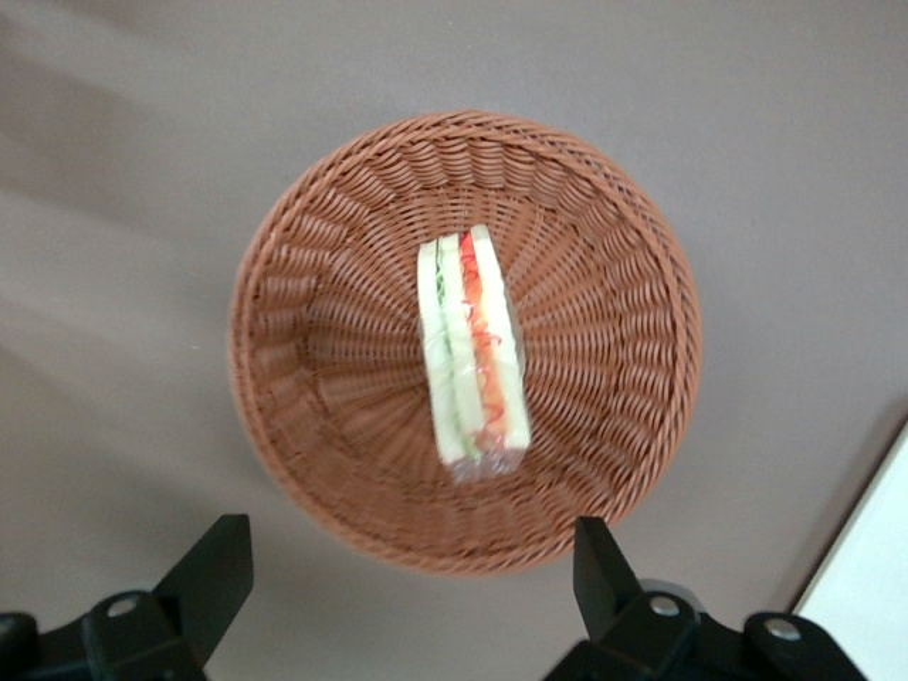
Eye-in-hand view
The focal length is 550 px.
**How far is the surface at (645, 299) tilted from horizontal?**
64 degrees.

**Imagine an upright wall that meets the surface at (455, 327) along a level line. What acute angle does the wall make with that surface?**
47 degrees.

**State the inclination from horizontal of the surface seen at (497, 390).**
34 degrees.

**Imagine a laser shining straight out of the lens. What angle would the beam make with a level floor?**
80 degrees.

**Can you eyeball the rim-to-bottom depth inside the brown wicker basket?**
45 millimeters.

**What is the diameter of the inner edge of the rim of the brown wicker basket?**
273 millimeters.

